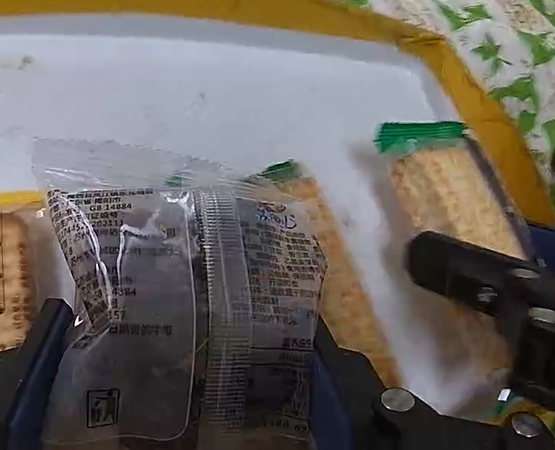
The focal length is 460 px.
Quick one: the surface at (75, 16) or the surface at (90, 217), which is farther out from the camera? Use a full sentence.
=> Looking at the surface at (90, 217) and the surface at (75, 16), the one further back is the surface at (75, 16).
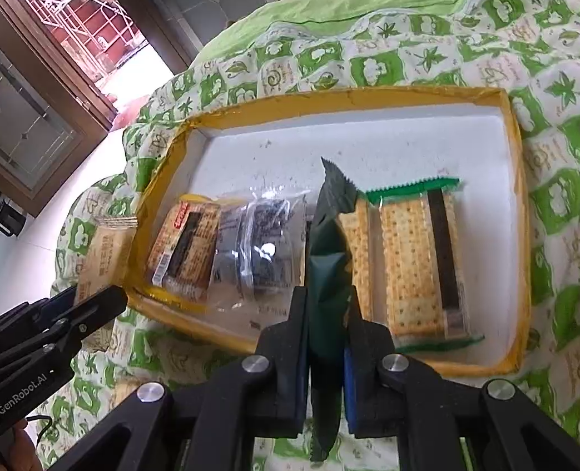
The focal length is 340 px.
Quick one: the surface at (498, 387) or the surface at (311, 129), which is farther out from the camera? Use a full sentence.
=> Looking at the surface at (311, 129) and the surface at (498, 387), the one further back is the surface at (311, 129).
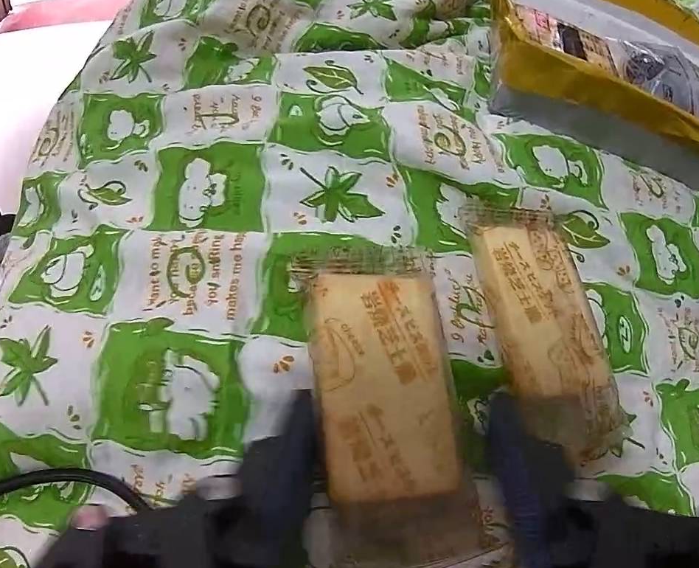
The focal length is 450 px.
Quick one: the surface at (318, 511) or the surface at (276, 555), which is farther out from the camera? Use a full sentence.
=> Looking at the surface at (276, 555) and the surface at (318, 511), the one further back is the surface at (318, 511).
